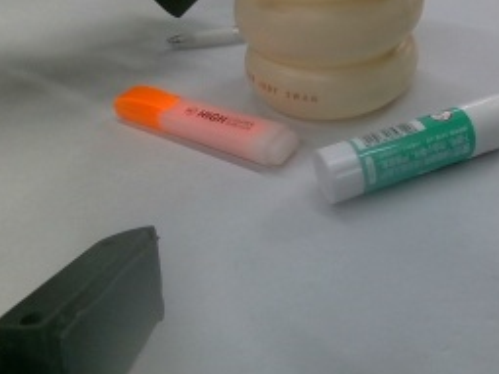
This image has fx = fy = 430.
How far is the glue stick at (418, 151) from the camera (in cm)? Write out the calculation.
Actual size ~ 2.3 cm
Opposite edges: (410, 122), (425, 171)
Size in pixels = sqrt((425 - 410)**2 + (171 - 122)**2) = 51 px
Depth = focal length * actual size / size in pixels = 430 * 2.3 / 51 = 19.4 cm
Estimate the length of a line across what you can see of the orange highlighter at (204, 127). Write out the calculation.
Actual size ~ 2.2 cm
Opposite edges: (200, 144), (211, 107)
Size in pixels = sqrt((211 - 200)**2 + (144 - 107)**2) = 39 px
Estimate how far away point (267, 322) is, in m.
0.155
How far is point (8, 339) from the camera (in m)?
0.059
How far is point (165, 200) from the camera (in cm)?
20.5
